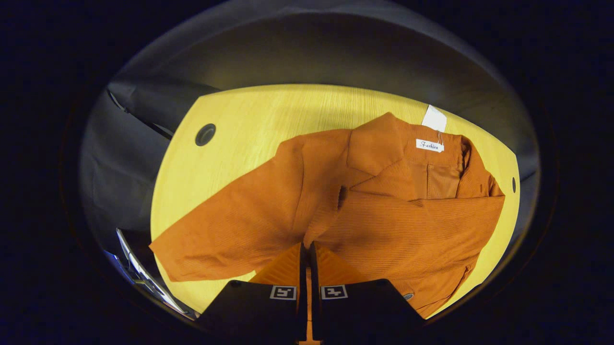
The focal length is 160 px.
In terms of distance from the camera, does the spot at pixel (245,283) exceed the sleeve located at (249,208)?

No.

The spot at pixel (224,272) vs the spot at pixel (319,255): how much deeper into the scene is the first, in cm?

Around 4.4 cm.

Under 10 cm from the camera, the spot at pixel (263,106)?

No.

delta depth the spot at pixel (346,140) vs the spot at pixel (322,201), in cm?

Around 2.7 cm.

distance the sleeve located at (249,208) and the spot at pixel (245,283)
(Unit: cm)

Around 12.8 cm.

